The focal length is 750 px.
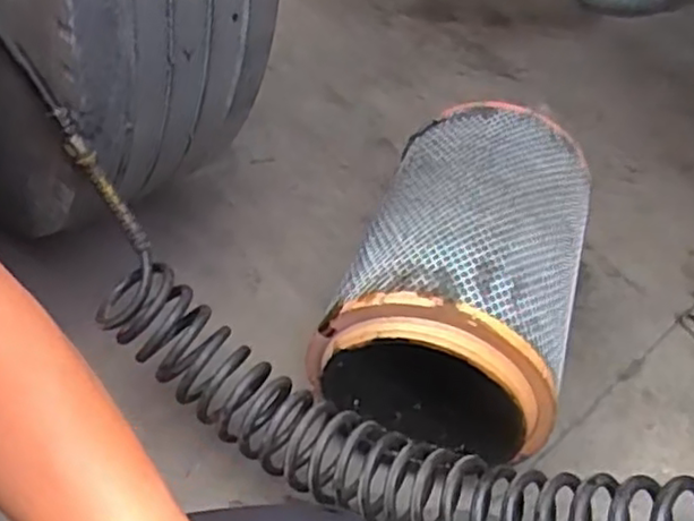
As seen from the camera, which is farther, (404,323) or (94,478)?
(404,323)

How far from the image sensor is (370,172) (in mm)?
1282

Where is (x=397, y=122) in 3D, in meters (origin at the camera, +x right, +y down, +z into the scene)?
(0.098, -0.263, 1.443)

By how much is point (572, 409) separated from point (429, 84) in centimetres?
90.6

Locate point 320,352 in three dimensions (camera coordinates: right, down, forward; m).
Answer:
(-0.029, 0.102, 0.832)

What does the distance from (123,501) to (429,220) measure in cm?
55.2

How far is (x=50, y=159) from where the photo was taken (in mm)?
814

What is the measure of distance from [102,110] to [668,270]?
2.998 feet

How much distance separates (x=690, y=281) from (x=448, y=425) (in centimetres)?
52.9

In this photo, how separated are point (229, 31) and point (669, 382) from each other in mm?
747

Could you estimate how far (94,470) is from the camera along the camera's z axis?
364 millimetres

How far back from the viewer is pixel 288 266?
45.24 inches

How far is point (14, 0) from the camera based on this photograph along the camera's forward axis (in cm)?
65.6

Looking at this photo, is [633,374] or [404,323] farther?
[633,374]

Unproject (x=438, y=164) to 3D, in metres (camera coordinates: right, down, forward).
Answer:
(0.117, -0.122, 0.958)

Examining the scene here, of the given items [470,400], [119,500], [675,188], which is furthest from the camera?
[675,188]

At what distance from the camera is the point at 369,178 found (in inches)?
50.03

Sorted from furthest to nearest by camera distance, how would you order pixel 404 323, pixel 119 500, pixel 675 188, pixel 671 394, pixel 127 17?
pixel 675 188
pixel 671 394
pixel 404 323
pixel 127 17
pixel 119 500

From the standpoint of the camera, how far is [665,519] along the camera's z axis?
0.50m

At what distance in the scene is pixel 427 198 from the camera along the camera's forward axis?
894mm

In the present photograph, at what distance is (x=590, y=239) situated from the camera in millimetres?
1241

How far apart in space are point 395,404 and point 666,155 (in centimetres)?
83.6

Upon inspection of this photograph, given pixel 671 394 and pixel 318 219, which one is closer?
pixel 671 394
